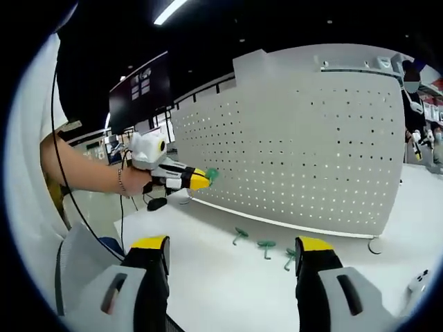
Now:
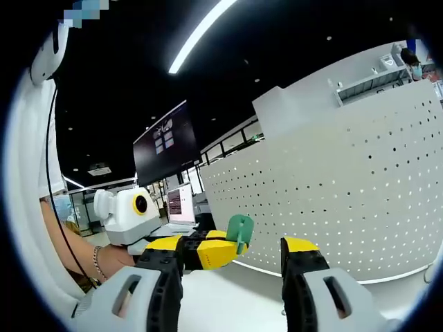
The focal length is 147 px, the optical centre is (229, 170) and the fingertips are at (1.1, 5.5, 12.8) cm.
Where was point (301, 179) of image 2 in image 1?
[264, 134]
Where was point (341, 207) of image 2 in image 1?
[296, 163]
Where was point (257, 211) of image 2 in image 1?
[224, 157]
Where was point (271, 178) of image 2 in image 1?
[239, 129]
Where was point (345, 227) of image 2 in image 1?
[298, 181]
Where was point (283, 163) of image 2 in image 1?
[250, 115]
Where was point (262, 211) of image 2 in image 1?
[228, 158]
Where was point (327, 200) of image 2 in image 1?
[285, 156]
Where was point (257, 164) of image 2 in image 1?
[225, 113]
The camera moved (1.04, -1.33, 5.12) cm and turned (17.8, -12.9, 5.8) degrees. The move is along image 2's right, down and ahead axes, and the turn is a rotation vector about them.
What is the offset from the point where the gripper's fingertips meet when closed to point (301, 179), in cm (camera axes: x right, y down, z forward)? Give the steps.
Match in image 1: (264, 134)
Lens distortion: small
Without the rotation = (264, 134) rotated by (-17.8, 12.9, -5.8) degrees = (298, 174)
Parallax in y = 174 − 179 = -5 px, too small to triangulate
Depth ≈ 25.7 cm
Right of the camera ≈ 13.7 cm
Down from the camera ≈ 1.8 cm
From the fingertips = (right, down, depth) − fingertips = (13.7, 1.8, 25.7) − (1.1, 5.5, 12.8) = (12.6, -3.7, 12.9) cm
Between the fingers? no
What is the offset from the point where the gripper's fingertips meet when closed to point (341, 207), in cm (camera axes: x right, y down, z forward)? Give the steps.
Match in image 1: (296, 163)
Lens distortion: too large to triangulate
Depth ≈ 20.0 cm
Right of the camera ≈ 20.0 cm
Down from the camera ≈ 6.7 cm
From the fingertips = (right, down, depth) − fingertips = (20.0, 6.7, 20.0) − (1.1, 5.5, 12.8) = (18.9, 1.2, 7.2) cm
Between the fingers? no
